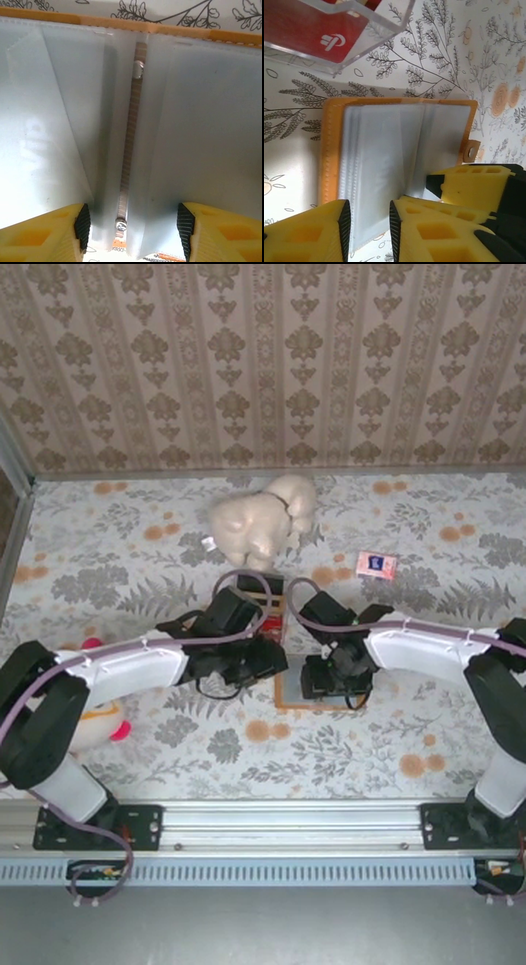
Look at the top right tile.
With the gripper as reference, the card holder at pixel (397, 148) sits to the right.
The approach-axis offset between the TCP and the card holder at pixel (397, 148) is 2.2 inches.
